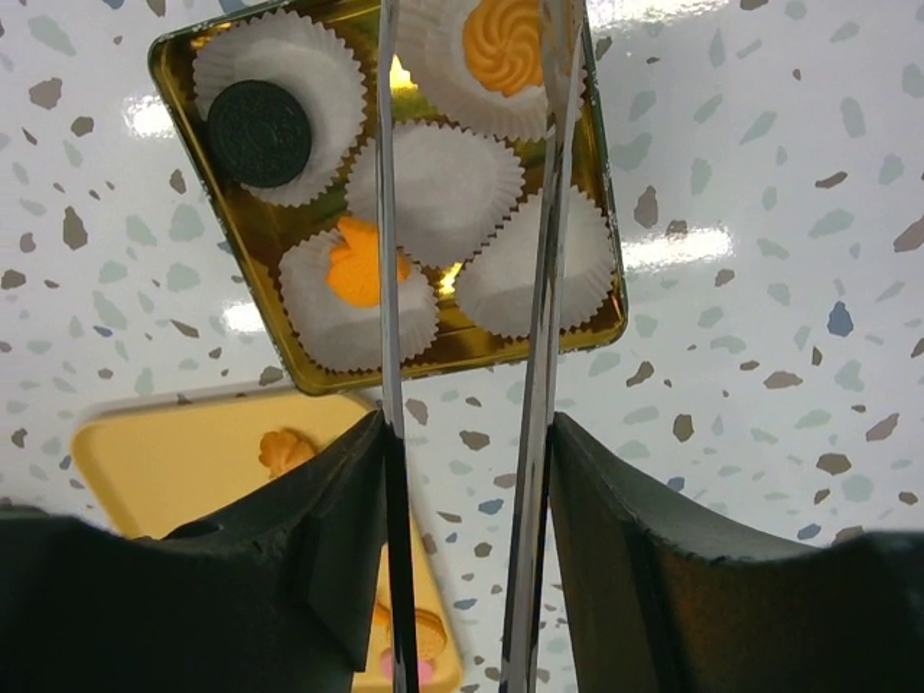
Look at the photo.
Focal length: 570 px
**In standard pixel coordinates, does the black round seen at <262, 133> have a larger x-coordinate than the orange swirl seen at <506, 36>?
1) no
2) yes**
1

**If the image were rotated 180 degrees, which side of the black round seen at <262, 133> would the orange swirl seen at <506, 36> be on, right or left?
1) right
2) left**
2

